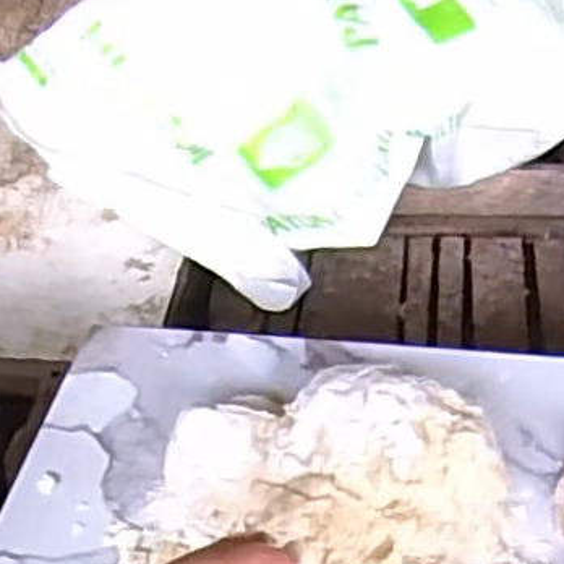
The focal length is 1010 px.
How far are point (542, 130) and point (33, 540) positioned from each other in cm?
70.3

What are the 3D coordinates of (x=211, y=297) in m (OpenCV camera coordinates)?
(-0.079, 0.018, 1.141)

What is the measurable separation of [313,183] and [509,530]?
0.552 m

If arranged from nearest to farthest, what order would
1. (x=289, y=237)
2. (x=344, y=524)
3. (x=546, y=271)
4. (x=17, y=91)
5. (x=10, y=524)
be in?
(x=344, y=524) < (x=10, y=524) < (x=289, y=237) < (x=17, y=91) < (x=546, y=271)

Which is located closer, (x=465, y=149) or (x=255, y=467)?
(x=255, y=467)

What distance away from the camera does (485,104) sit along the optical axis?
1.004 metres

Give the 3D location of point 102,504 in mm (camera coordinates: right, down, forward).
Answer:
(-95, 118, 530)

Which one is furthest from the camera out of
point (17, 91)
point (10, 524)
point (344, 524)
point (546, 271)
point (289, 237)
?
point (546, 271)

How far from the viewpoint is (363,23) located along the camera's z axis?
0.992m

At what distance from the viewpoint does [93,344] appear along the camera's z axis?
628 mm

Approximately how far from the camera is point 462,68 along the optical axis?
0.977m

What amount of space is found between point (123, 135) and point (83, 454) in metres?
0.543

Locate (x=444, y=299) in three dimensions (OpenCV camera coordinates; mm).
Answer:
(194, 21, 1212)

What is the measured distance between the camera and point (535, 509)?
1.663ft

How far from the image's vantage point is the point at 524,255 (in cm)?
125.6

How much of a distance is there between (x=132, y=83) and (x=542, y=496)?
0.683 m

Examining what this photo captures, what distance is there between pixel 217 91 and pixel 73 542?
616 mm

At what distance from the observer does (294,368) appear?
601mm

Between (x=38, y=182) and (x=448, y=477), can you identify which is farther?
(x=38, y=182)

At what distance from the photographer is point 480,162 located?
1060 millimetres

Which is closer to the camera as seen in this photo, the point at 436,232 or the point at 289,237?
the point at 289,237

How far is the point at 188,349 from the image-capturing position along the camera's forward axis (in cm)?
61.8

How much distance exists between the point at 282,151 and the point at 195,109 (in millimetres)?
101
